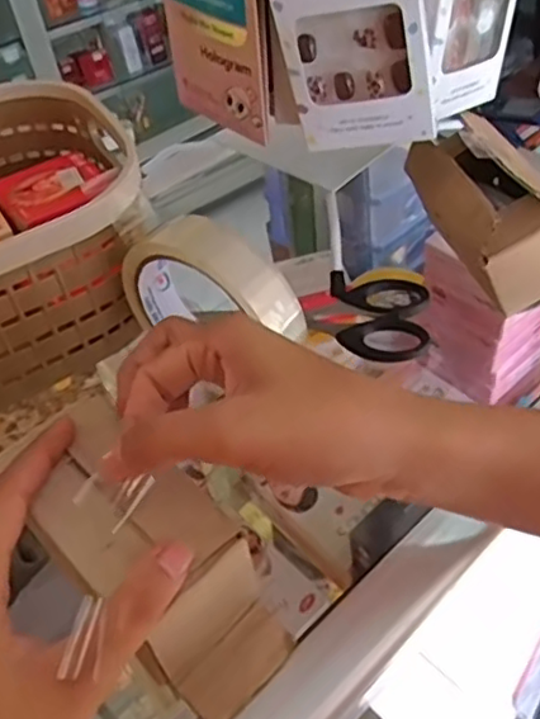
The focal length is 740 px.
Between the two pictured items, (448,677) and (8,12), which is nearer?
(448,677)

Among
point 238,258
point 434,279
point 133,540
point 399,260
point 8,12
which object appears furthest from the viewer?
point 8,12

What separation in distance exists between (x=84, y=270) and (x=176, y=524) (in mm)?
144

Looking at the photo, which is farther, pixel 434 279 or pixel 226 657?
pixel 434 279

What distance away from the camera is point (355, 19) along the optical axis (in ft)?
1.099

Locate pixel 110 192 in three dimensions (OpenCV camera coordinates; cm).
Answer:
(-7.4, -7.8, 34.3)

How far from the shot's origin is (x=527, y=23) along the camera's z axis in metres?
2.501

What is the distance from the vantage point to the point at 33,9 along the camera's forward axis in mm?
1570

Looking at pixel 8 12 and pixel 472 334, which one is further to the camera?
pixel 8 12

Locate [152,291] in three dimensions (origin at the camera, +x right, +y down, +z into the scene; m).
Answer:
(-0.060, -0.036, 0.379)

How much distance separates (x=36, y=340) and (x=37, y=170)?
124 mm

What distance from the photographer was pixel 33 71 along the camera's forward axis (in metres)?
1.668

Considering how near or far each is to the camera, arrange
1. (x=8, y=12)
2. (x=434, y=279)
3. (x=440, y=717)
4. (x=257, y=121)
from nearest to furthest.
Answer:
1. (x=257, y=121)
2. (x=434, y=279)
3. (x=440, y=717)
4. (x=8, y=12)

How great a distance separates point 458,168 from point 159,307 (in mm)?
174

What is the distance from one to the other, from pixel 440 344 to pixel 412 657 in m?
0.865

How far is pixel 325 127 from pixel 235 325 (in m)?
0.147

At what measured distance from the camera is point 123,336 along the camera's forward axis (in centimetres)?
40.0

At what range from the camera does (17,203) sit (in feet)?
1.355

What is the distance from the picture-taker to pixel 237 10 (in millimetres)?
346

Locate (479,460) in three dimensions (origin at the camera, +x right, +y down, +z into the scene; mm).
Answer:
(73, 35, 255)

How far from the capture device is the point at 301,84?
35.8 cm

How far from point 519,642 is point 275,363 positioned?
45.36 inches

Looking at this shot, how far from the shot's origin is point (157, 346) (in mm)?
319
